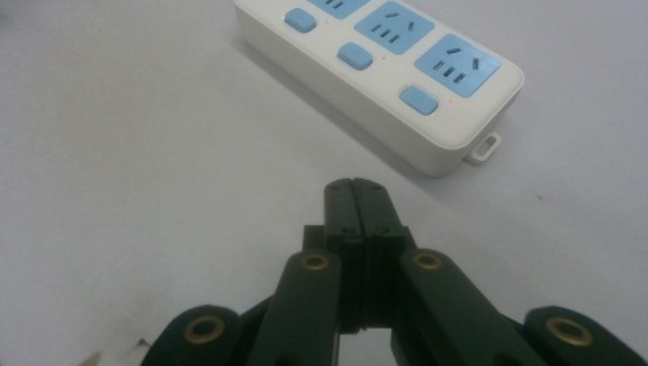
distance camera pixel (486, 221)
(in centimeters) Round it.
17 centimetres
So which is further, pixel (177, 32) or the power strip near (382, 69)?
pixel (177, 32)
How far is pixel (522, 143) from where the picture was taken? (in centimeters) Round it.
19 centimetres
Between pixel (268, 236) and pixel (310, 268), which is further from where the shot was taken?
pixel (268, 236)
What depth does the camera see pixel (445, 69) at? (in centimeters) Round it.
17 centimetres
Find the depth of pixel (304, 27). (in centimeters) Round it.
19 centimetres
Find the distance between the power strip near (382, 69) and pixel (177, 32). (in centimeters) Round it.
15 centimetres
